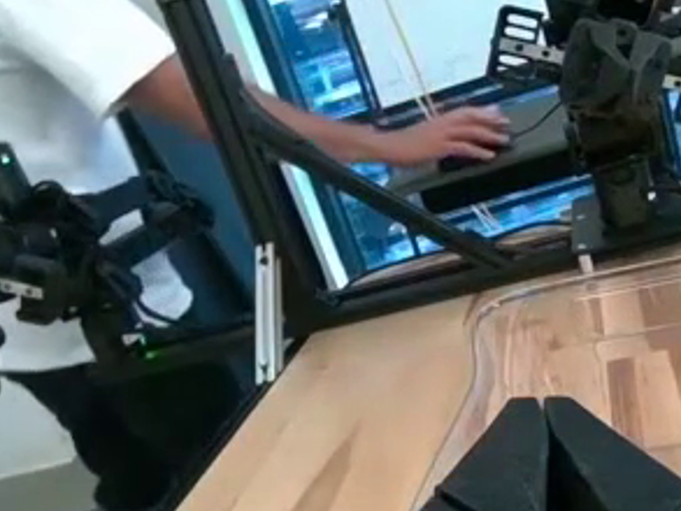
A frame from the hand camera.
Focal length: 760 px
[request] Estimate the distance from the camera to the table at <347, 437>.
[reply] The depth is 565 mm.
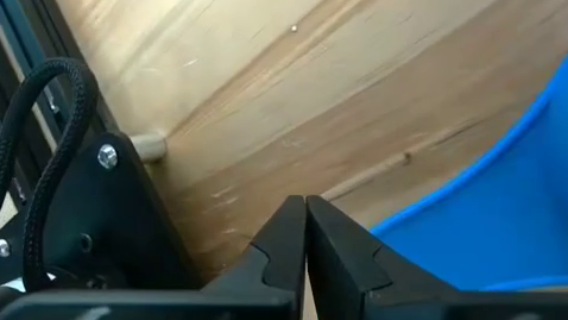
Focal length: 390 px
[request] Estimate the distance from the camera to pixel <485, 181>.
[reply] The depth is 117 mm.
